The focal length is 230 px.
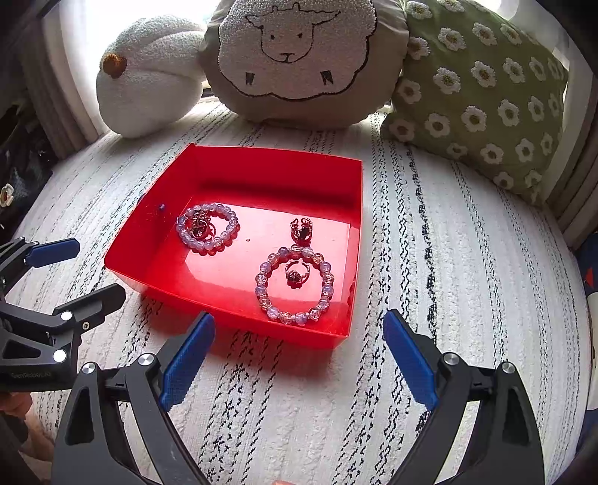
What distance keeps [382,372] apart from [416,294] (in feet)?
0.260

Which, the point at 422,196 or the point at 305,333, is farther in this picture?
the point at 422,196

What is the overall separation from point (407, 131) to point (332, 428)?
41.3 cm

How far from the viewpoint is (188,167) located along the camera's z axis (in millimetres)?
239

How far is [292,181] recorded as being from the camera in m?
0.251

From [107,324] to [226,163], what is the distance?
0.228 metres

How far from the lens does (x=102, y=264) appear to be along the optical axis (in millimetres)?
209

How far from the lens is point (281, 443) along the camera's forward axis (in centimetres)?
12.4

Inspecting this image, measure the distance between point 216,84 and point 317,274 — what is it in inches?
14.81

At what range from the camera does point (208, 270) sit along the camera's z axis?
0.204 meters

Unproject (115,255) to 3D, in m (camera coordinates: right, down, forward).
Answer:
(-0.159, 0.007, 0.155)

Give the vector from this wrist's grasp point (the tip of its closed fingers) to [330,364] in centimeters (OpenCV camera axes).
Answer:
(2.5, 5.4, 3.2)

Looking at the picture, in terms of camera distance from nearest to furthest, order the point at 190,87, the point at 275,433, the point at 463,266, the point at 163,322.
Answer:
the point at 275,433, the point at 163,322, the point at 463,266, the point at 190,87

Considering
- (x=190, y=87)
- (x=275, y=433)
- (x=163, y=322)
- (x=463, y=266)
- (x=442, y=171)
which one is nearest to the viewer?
(x=275, y=433)

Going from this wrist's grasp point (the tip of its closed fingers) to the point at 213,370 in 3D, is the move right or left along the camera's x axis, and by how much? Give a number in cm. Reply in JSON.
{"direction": "left", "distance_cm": 6.8}

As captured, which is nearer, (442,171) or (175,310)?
(175,310)

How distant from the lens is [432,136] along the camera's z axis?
303 millimetres

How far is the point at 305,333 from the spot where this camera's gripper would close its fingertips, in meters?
0.015

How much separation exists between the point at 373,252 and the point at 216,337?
16.5cm

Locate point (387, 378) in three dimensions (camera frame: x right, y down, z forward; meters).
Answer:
(0.071, 0.104, 0.152)

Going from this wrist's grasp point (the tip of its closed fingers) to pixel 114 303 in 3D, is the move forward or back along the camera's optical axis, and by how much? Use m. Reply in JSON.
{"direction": "back", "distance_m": 0.023}

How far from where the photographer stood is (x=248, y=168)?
24.9cm

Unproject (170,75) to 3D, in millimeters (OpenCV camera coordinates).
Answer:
(-240, -326, 291)

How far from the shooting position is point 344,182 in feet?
0.780

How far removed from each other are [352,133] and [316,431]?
16.15 inches

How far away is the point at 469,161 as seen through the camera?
0.308 metres
